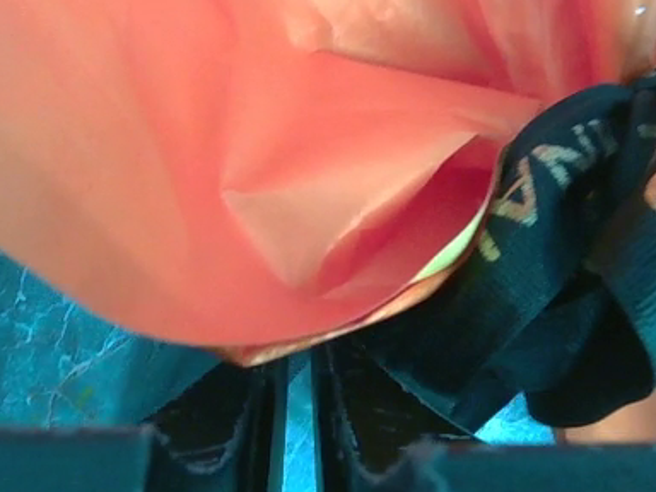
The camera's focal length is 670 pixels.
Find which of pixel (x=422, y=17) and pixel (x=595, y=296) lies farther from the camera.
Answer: pixel (x=422, y=17)
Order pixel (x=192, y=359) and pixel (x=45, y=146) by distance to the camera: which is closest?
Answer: pixel (x=45, y=146)
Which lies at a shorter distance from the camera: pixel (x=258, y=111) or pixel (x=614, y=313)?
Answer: pixel (x=614, y=313)
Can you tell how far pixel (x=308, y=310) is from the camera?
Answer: 0.093 meters
